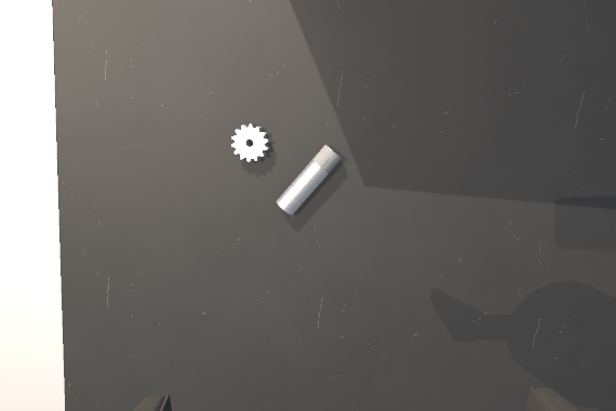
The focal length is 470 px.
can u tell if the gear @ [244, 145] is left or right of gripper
left
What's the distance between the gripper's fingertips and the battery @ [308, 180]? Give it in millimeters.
281 mm
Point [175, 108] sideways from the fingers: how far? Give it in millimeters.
127 mm left
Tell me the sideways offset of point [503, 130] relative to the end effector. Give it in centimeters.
15.1 cm right
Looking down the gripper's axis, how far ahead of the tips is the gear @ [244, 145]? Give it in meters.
0.295 m
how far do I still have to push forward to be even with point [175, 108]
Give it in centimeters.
31.6 cm
